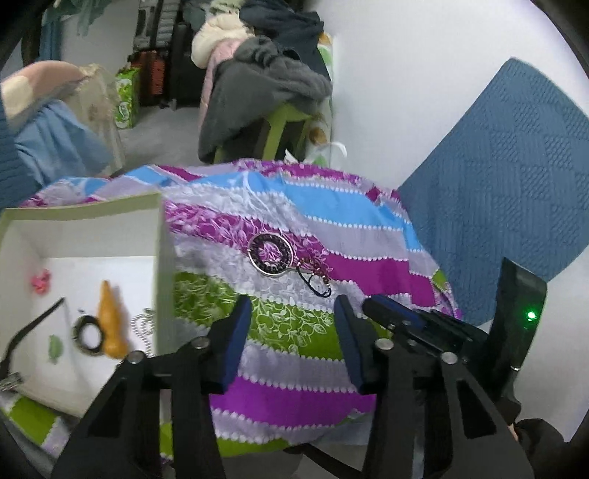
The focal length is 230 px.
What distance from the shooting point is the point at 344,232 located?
14.31 inches

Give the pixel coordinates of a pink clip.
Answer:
(41,281)

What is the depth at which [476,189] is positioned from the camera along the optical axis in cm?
30.5

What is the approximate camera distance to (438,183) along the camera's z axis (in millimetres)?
373

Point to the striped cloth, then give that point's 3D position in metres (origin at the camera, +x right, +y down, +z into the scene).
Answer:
[324, 372], at (0.038, 0.149, 0.229)

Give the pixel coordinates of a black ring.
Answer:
(88, 334)

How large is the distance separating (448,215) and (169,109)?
1.603 metres

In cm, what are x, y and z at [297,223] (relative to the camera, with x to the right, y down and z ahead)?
(0.9, -2.8, 31.8)

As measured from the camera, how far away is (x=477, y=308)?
29.5cm

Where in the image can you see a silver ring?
(271, 254)

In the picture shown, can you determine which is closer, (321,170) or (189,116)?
(321,170)

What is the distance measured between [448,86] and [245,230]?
54.9cm

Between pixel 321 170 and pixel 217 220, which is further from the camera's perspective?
pixel 321 170

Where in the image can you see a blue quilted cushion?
(497, 221)

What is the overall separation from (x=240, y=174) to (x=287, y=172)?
9.4 cm

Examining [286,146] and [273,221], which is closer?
[273,221]

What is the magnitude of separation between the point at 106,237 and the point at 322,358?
0.276 m

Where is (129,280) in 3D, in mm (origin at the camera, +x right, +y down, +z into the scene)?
(-191, 43, 213)

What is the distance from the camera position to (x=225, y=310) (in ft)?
0.743

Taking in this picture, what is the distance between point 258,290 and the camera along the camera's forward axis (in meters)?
0.262

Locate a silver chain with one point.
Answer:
(142,328)

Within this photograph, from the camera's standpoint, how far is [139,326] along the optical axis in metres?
0.191

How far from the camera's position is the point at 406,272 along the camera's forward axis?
0.316 meters
